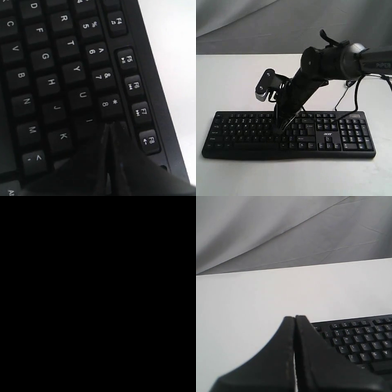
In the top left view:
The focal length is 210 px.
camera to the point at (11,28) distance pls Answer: 147 mm.
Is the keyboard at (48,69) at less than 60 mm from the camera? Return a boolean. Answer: False
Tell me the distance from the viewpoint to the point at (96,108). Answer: 142 mm.
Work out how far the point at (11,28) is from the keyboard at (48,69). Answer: 39 mm.
